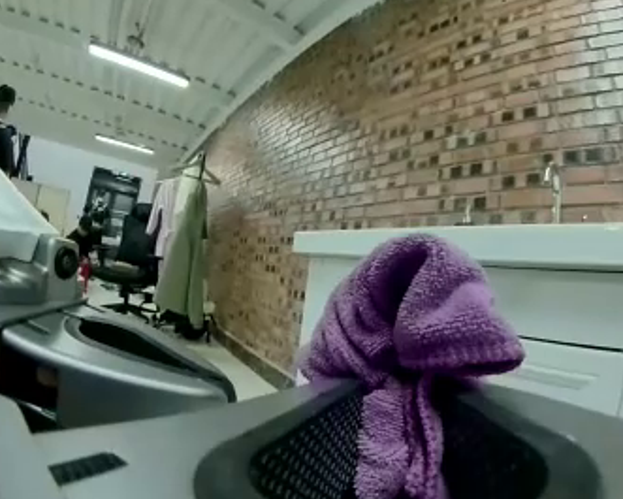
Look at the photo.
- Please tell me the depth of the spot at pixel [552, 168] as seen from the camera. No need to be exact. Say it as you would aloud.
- fifty-eight centimetres
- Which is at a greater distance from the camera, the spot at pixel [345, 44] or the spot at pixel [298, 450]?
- the spot at pixel [345, 44]
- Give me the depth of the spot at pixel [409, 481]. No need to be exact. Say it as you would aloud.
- nine centimetres
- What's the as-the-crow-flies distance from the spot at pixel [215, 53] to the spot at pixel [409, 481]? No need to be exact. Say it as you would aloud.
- three hundred eighty-two centimetres
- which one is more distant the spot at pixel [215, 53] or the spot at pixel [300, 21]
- the spot at pixel [215, 53]
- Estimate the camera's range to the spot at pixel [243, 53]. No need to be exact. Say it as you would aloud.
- two hundred eighty-seven centimetres
